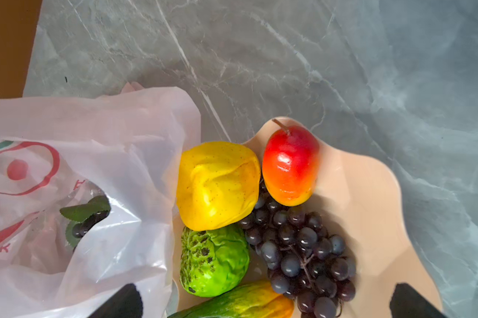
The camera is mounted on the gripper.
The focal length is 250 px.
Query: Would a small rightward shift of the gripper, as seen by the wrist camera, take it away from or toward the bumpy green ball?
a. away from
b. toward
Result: a
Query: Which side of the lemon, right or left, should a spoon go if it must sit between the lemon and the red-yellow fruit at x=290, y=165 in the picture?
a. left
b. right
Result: b
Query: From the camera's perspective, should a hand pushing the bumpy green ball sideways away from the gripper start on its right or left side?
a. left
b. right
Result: b
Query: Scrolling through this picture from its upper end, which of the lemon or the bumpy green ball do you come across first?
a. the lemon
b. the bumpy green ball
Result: a
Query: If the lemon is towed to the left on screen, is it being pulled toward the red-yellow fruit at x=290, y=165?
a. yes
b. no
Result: b
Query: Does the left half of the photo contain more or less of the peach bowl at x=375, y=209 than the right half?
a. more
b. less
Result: b
